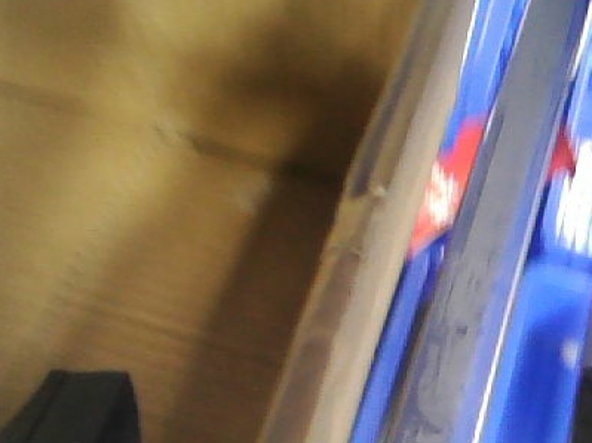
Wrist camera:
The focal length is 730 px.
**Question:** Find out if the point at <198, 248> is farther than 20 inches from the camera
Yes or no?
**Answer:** No.

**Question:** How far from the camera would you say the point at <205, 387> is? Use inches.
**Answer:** Approx. 14 inches.

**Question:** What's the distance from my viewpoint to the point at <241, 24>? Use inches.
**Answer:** Approx. 14 inches.

